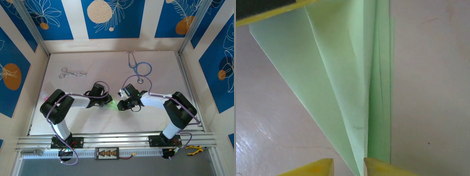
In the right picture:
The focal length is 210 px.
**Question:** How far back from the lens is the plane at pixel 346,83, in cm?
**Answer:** 10.9 cm.

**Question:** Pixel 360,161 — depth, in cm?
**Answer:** 11.1 cm.

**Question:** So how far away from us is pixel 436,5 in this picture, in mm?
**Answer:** 87 mm.

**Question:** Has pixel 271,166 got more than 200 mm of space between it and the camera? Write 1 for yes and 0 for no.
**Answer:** 0

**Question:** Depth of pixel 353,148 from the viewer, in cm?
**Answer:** 11.2 cm.

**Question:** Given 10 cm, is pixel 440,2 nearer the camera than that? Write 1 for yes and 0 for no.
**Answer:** 1

